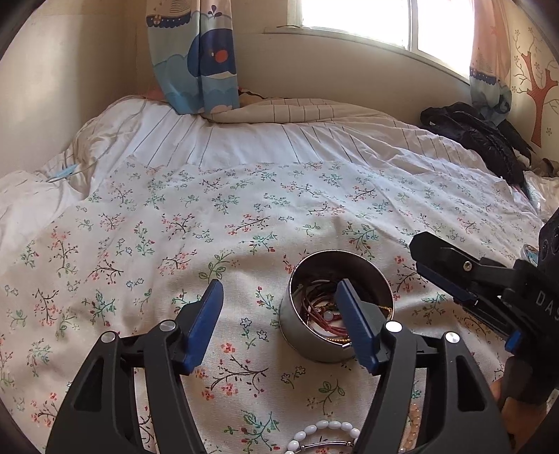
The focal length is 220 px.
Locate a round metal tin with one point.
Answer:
(308, 333)

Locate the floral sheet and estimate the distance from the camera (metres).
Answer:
(174, 227), 0.300 metres

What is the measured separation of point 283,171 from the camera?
44.0 cm

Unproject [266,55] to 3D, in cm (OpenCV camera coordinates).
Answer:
(-5.5, -75.7, 74.1)

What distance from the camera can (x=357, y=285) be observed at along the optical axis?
20.9 centimetres

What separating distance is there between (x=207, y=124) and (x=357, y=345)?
791 millimetres

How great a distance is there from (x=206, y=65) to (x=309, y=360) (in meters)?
0.906

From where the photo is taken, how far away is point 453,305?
17.3 centimetres

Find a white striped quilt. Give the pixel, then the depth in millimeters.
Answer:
[262, 143], 578 millimeters

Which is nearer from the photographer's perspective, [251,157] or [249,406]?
[249,406]

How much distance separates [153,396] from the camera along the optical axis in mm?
38

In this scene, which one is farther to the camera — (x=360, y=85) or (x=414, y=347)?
(x=360, y=85)

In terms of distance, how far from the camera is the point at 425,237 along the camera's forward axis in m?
0.109

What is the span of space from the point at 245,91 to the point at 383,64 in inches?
26.70

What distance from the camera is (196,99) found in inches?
26.75

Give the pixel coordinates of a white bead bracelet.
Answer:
(315,431)

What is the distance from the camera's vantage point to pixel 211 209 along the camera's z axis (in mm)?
329

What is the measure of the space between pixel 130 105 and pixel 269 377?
81.0cm

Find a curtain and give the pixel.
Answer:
[195,54]

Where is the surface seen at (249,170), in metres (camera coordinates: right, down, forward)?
(-0.063, -0.119, 0.447)

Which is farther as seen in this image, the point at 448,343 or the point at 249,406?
the point at 249,406

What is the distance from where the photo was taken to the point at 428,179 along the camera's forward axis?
454 mm
